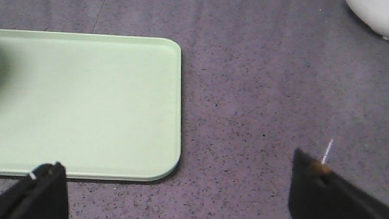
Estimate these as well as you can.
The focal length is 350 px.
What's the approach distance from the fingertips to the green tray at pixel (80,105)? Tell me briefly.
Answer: Around 11.2 inches forward.
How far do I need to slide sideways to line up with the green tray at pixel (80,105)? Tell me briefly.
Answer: 4.4 inches left, more or less.
